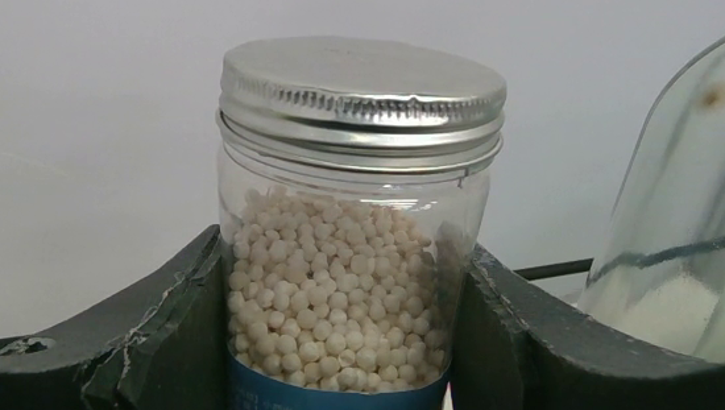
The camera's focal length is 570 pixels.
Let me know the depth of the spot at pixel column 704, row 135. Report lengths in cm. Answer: 15.7
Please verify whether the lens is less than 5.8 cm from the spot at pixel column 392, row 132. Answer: No.
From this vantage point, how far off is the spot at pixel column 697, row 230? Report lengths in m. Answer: 0.167
